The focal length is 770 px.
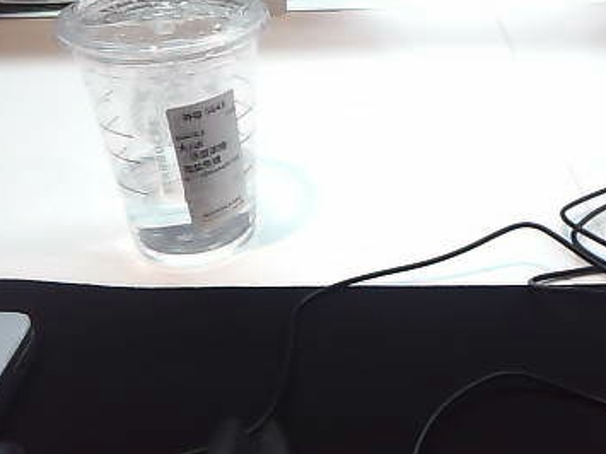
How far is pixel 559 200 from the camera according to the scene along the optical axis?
423mm

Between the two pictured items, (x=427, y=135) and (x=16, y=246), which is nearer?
(x=16, y=246)

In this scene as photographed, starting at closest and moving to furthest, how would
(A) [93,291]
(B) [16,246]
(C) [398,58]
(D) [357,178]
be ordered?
(A) [93,291]
(B) [16,246]
(D) [357,178]
(C) [398,58]

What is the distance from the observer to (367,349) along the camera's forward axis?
0.324 m

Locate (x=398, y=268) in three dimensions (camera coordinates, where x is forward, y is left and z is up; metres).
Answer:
(0.377, -0.046, -0.020)

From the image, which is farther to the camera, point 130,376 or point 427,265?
point 427,265

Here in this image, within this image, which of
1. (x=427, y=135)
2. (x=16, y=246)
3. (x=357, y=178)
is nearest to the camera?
(x=16, y=246)

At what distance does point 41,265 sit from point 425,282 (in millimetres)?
192

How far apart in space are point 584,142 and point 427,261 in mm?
165

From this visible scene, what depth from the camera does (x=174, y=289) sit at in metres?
0.366

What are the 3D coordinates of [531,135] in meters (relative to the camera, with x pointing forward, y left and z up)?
(0.487, -0.146, 0.058)

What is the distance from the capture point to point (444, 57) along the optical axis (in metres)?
0.604

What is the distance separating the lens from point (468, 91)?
1.801 feet

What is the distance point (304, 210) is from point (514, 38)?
304 millimetres

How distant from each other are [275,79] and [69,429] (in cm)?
34.8

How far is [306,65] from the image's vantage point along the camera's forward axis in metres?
0.605

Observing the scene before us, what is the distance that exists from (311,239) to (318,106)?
0.164 meters

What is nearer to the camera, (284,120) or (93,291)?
(93,291)

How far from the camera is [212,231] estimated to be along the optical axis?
1.254ft

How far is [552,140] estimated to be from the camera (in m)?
0.479

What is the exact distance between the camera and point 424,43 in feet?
2.072

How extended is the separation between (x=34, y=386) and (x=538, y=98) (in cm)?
37.7

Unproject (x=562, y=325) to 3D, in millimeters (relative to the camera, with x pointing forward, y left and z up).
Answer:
(330, -109, -41)
